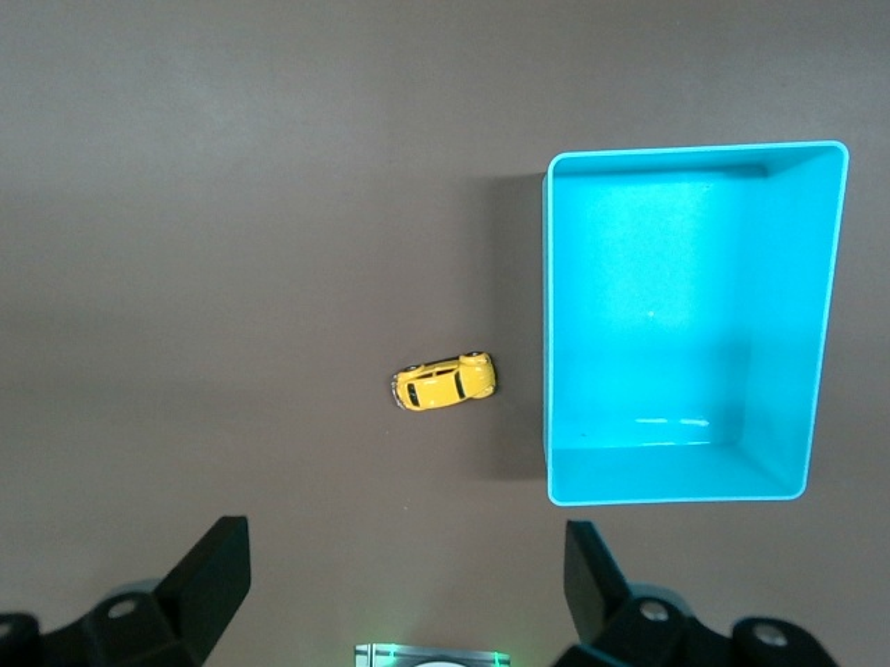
[request] In the real world, how wide is the car?
[reply] 5cm
[request] What's the end-to-end length of the car?
[reply] 11cm
